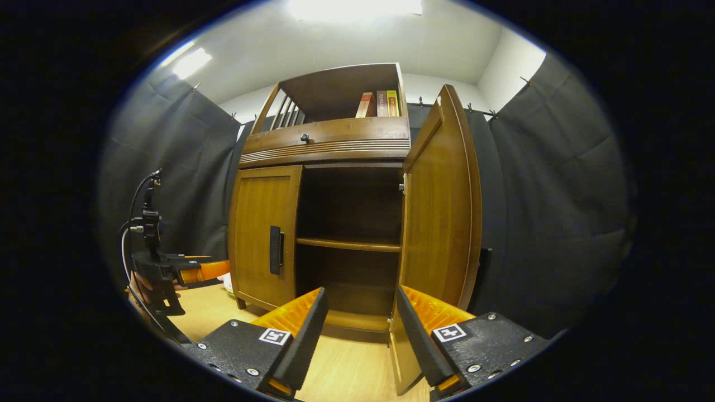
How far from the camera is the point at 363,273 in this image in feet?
2.440

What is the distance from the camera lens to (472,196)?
0.110 metres

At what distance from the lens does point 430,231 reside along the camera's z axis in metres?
0.211

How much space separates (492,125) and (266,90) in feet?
6.778

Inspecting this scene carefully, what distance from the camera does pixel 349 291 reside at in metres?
0.694

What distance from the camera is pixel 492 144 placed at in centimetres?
82.4

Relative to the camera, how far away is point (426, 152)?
23.6 cm

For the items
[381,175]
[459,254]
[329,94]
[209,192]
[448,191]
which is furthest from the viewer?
[209,192]

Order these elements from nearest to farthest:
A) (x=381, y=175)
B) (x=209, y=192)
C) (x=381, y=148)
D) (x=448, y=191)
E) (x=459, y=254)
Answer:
(x=459, y=254)
(x=448, y=191)
(x=381, y=148)
(x=381, y=175)
(x=209, y=192)

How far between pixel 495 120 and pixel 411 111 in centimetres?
62.6

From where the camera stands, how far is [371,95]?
601 millimetres

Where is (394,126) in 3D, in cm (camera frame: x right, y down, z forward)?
(9.6, -23.8, 42.7)

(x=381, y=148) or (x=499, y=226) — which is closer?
(x=381, y=148)

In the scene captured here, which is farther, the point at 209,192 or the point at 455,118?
the point at 209,192

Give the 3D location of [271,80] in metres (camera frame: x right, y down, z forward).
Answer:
(-0.909, -1.481, 1.255)

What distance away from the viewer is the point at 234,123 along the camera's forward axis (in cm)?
97.1

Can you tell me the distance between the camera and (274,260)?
415 millimetres

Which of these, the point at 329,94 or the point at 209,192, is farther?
the point at 209,192

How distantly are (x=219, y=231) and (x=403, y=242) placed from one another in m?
1.228

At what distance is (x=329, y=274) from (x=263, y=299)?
0.367 m

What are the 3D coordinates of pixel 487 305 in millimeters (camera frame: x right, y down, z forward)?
(767, 671, 686)

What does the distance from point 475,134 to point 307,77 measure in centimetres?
99.7

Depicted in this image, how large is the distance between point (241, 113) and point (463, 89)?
7.505ft
